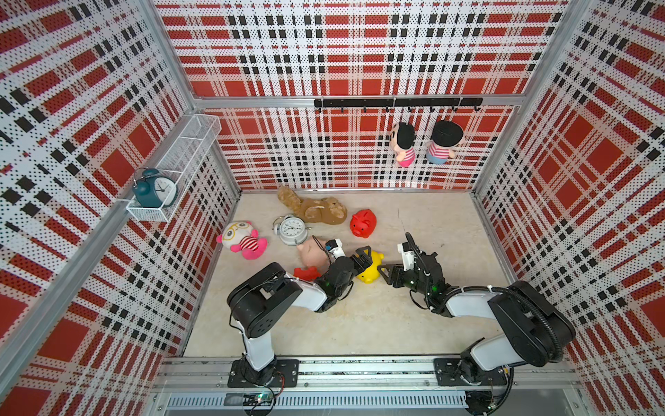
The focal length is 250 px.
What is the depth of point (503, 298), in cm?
48.5
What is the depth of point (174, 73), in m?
0.82
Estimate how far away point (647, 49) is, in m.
0.56
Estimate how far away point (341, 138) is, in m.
1.07
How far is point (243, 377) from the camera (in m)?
0.74
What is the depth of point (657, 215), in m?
0.55
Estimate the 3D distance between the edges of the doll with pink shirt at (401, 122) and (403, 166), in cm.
17.0
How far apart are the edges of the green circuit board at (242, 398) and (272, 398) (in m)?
0.11
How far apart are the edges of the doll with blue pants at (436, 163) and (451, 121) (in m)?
0.17
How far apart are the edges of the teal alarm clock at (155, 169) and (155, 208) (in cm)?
10.9
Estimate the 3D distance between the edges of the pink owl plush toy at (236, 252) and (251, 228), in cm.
11.4
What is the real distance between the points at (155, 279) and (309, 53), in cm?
83.6
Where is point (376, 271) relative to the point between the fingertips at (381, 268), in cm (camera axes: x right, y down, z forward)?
-1.9, 0.7, -1.7
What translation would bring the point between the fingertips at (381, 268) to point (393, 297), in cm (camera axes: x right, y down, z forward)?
4.6, 10.3, 1.0
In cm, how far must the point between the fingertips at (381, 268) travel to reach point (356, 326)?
20.8
